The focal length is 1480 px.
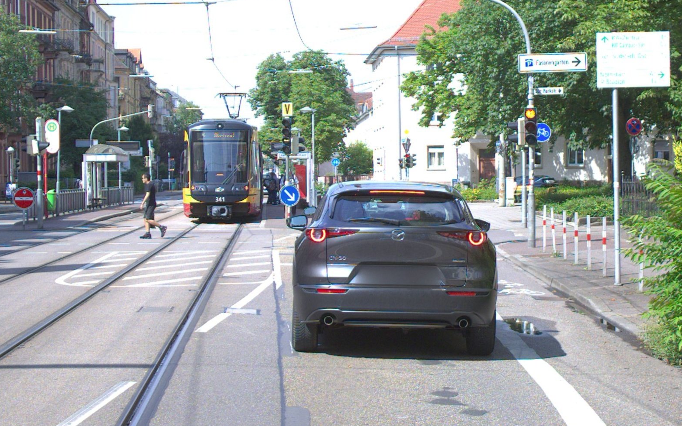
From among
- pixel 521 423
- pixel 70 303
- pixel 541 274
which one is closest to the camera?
pixel 521 423

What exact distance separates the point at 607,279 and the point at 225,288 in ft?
19.2

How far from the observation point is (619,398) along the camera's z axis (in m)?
10.8

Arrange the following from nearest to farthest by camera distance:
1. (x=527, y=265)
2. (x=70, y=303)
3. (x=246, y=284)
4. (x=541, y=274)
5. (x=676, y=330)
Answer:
(x=676, y=330), (x=70, y=303), (x=246, y=284), (x=541, y=274), (x=527, y=265)

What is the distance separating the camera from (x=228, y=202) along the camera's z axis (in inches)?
1973

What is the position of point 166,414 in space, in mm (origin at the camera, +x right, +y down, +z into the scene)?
(-1112, 1271, 9461)

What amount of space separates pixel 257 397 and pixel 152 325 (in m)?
5.10

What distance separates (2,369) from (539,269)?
15.5m

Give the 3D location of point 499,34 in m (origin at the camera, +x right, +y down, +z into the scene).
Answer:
(5.58, -6.25, 52.20)

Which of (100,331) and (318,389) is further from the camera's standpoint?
(100,331)

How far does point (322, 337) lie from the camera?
1279 centimetres

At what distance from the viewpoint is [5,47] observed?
7515 centimetres

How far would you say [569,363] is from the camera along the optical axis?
1301 centimetres

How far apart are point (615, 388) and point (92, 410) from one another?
162 inches

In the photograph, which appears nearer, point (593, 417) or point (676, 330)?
point (593, 417)

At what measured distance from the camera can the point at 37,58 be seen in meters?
76.6

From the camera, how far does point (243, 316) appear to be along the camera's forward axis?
16.5 m

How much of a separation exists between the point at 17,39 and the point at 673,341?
215 feet

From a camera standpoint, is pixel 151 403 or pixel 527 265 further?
pixel 527 265

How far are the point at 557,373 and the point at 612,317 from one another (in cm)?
619

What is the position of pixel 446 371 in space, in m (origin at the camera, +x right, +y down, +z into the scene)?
(0.86, 1.28, 12.13)

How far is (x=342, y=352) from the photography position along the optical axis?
12.7m

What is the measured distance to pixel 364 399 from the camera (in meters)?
10.5
